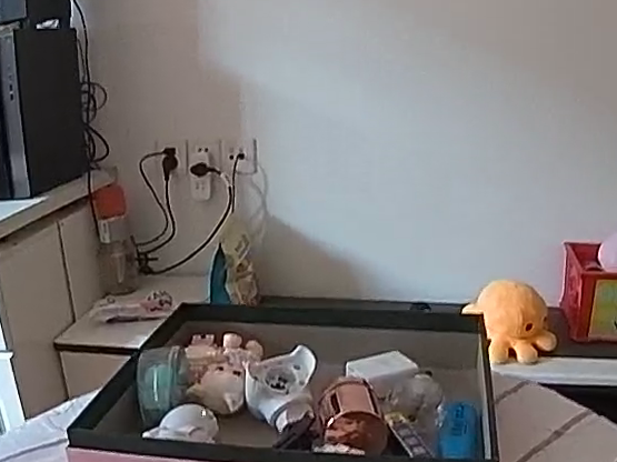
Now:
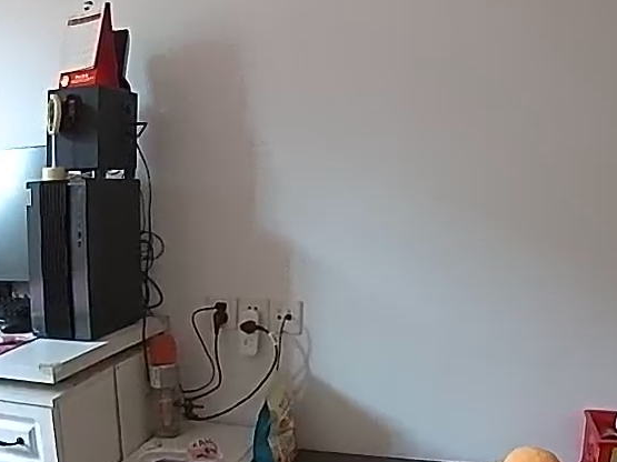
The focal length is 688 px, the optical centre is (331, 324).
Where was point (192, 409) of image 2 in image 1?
[147, 263]
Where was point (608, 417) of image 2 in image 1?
[590, 249]
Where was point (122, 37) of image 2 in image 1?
out of view
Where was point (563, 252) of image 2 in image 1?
[533, 74]
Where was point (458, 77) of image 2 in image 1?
out of view
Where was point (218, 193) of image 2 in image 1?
[159, 33]
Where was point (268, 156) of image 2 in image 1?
out of view
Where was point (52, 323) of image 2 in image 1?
out of view
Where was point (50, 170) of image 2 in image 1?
out of view
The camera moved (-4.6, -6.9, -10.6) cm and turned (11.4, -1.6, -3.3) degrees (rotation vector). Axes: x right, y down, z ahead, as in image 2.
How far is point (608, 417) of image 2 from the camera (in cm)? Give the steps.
Same point in image 1: (590, 249)
Lens distortion: too large to triangulate
Depth by eye ≈ 161.1 cm
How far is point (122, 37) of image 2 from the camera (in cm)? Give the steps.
Same point in image 1: out of view, so can't triangulate
Depth by eye ≈ 157.0 cm
